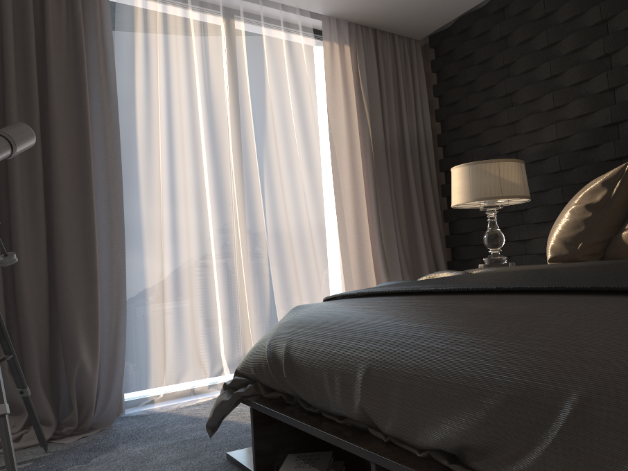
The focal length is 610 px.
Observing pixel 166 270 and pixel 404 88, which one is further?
pixel 404 88

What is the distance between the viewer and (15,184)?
9.94 feet

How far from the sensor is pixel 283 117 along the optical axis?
4.09 m

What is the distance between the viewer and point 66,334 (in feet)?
9.90

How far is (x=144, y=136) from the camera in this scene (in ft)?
11.6

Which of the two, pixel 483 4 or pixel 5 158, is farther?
pixel 483 4

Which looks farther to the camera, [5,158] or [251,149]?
[251,149]

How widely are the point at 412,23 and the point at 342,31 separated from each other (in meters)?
0.56

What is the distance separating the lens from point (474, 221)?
438cm

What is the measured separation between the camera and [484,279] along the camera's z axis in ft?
5.39

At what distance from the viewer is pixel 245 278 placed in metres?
3.87

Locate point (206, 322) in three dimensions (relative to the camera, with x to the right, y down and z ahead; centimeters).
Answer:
(-62, 51, 365)

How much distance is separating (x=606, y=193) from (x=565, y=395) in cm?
142

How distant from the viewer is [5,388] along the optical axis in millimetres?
2900

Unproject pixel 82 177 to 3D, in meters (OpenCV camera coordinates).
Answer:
(-1.16, -0.29, 3.21)

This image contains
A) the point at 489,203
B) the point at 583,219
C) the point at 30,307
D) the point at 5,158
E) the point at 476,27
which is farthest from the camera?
the point at 476,27

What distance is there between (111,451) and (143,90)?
77.3 inches

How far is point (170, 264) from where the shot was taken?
11.8 feet

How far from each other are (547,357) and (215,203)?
297 cm

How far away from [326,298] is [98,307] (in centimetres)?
137

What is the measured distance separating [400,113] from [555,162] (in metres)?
1.43

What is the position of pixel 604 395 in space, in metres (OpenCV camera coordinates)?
(0.44, 0.24, 0.89)

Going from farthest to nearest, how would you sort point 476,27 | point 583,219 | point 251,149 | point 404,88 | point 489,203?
point 404,88, point 476,27, point 251,149, point 489,203, point 583,219
